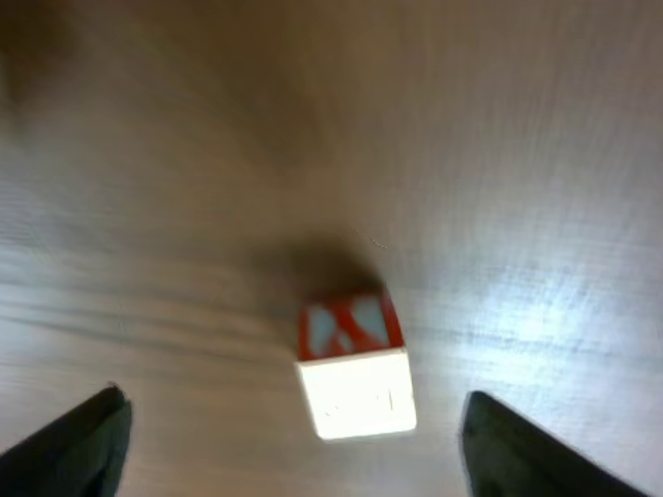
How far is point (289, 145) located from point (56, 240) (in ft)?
0.271

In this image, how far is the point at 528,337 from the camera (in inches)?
6.41

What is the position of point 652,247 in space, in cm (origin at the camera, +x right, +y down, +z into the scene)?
(9.9, 0.0, 14.8)

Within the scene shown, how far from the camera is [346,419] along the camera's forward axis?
143 mm

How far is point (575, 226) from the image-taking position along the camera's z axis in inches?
5.68

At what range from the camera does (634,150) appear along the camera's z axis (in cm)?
13.4

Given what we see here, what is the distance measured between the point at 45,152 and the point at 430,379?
0.150 meters

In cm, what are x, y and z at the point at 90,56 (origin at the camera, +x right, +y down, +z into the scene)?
(-6.5, -5.2, 11.6)

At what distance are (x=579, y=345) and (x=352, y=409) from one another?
0.085m

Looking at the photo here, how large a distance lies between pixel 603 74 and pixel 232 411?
164mm

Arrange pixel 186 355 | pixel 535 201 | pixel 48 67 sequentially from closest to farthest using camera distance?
pixel 48 67, pixel 535 201, pixel 186 355

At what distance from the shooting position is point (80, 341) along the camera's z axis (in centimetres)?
15.8

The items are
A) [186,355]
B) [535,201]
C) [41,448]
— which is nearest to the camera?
[41,448]

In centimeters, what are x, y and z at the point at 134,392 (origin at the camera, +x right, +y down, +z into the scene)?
(-7.7, 5.6, 17.0)

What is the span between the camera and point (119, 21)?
4.43 inches

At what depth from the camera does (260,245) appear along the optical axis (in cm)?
14.3

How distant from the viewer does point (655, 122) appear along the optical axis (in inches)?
5.15

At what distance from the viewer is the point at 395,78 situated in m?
0.123

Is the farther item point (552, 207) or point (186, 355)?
point (186, 355)

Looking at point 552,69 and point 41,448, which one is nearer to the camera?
point 41,448

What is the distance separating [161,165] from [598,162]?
0.415 ft
